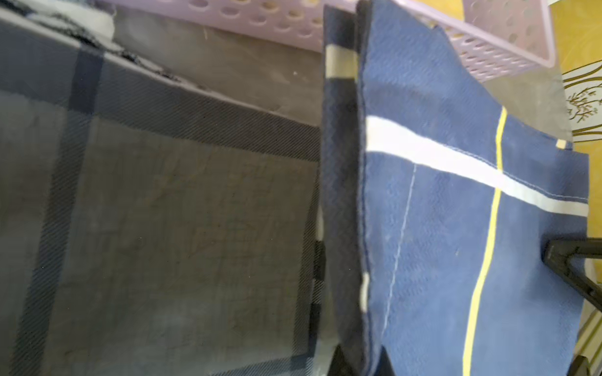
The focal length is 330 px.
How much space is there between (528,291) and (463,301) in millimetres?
82

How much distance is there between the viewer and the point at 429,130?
0.340 feet

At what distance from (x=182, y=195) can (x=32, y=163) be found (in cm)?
5.0

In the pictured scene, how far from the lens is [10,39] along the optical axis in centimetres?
12.6

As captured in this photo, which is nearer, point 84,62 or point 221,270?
point 84,62

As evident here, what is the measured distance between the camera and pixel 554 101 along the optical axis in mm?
445

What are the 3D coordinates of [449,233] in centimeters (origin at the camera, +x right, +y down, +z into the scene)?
(5.8, 1.6, 11.9)

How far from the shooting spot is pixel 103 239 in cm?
14.4

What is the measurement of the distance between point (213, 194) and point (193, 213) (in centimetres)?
1.2

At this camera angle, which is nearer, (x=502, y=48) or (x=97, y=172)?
(x=97, y=172)

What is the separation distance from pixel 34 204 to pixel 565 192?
0.269 metres

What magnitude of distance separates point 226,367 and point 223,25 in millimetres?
164

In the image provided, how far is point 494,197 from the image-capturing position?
0.142 m

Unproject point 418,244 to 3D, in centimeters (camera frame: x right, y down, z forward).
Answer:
(4.0, 1.8, 10.6)

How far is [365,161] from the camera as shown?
0.275 ft

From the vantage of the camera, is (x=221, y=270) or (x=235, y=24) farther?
(x=235, y=24)

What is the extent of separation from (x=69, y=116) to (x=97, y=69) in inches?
0.82

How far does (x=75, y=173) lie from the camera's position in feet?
0.451

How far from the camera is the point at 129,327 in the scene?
0.148 m

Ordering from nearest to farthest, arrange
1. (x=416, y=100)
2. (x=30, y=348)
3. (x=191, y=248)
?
(x=416, y=100) → (x=30, y=348) → (x=191, y=248)

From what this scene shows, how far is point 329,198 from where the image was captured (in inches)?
3.30

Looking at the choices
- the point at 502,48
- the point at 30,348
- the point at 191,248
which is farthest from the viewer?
the point at 502,48

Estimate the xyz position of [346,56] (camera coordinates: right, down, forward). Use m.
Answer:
(0.012, -0.032, 0.084)
